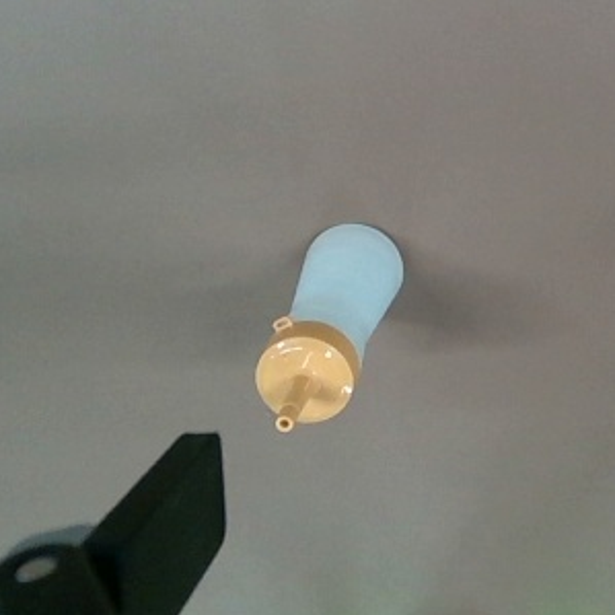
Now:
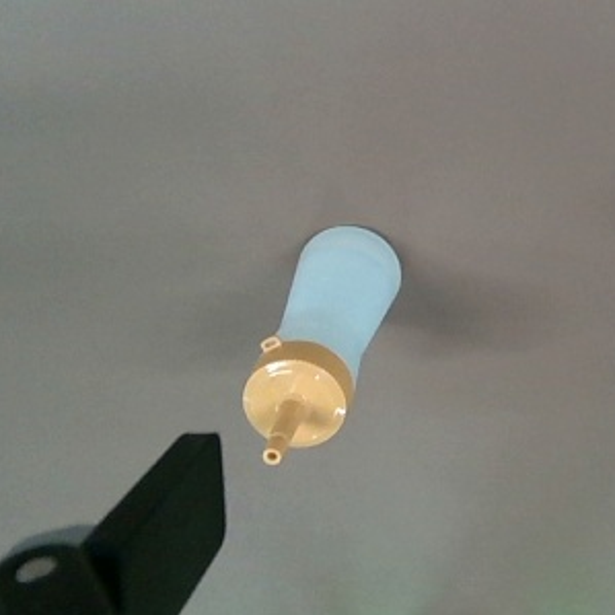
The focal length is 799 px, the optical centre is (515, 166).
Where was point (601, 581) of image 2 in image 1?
[595, 577]
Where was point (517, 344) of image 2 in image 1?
[513, 339]
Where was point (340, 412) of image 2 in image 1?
[347, 390]
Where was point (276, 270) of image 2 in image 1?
[284, 266]
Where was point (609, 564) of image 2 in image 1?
[603, 560]
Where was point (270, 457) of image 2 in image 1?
[282, 425]
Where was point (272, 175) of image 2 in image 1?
[282, 175]
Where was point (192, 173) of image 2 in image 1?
[205, 173]
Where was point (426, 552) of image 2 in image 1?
[425, 548]
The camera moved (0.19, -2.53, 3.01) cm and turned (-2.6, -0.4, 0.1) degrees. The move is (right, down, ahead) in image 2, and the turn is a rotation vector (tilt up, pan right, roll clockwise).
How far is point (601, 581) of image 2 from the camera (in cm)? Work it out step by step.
In image 1: (595, 577)
Lens distortion: small
Without the rotation = (595, 577) rotated by (2.6, 0.4, -0.1) degrees = (600, 532)
Parallax in y = 532 - 581 = -49 px
Pixels from centre = 532 - 166 = 366 px
Depth = (focal length * move down - pixels from centre * move ahead) / parallax = (799 * (-2.53) - 366 * 3.01) / (-49) = (-2021.47 - 1101.66) / (-49) = -3123.13 / (-49) = 63.7 cm
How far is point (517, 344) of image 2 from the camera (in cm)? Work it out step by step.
In image 1: (513, 339)
Lens distortion: small
Without the rotation = (513, 339) rotated by (2.6, 0.4, -0.1) degrees = (519, 301)
Parallax in y = 301 - 344 = -43 px
Pixels from centre = 301 - 166 = 135 px
Depth = (focal length * move down - pixels from centre * move ahead) / parallax = (799 * (-2.53) - 135 * 3.01) / (-43) = (-2021.47 - 406.35) / (-43) = -2427.82 / (-43) = 56.5 cm
